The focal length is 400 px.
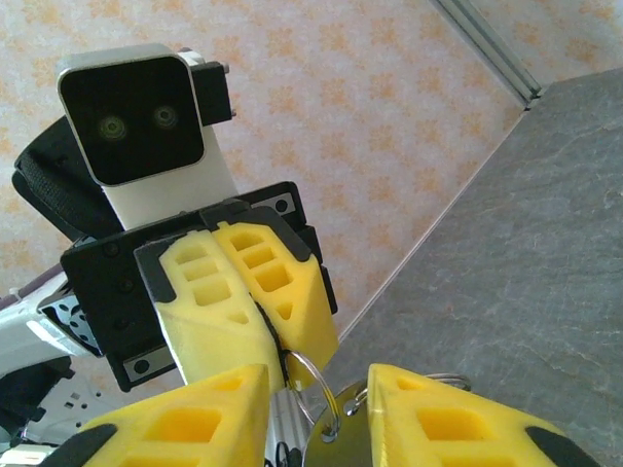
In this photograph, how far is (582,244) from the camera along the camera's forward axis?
0.431 metres

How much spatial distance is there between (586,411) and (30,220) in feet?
2.667

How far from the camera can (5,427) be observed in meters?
0.393

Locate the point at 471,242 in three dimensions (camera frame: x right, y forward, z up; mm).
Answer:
(239, 595, -13)

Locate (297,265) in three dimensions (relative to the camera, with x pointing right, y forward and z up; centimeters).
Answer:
(-0.4, 12.6, -1.0)

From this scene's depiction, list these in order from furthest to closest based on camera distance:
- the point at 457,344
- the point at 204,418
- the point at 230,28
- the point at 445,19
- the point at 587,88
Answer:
the point at 445,19 → the point at 230,28 → the point at 587,88 → the point at 457,344 → the point at 204,418

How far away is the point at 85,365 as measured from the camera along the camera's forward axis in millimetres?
651

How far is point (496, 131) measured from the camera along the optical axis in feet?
2.602

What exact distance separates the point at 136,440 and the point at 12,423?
45.5cm

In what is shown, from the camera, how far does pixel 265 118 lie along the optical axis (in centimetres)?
71.5

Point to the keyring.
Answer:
(306, 370)

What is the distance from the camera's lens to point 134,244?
0.152m

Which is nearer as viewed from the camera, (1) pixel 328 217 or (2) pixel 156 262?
(2) pixel 156 262

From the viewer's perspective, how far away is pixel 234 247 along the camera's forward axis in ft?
0.461

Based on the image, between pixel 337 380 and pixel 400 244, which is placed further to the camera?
pixel 400 244

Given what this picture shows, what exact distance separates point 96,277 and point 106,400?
38.4 centimetres

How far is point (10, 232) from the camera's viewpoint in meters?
0.689

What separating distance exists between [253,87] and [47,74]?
1.076 feet
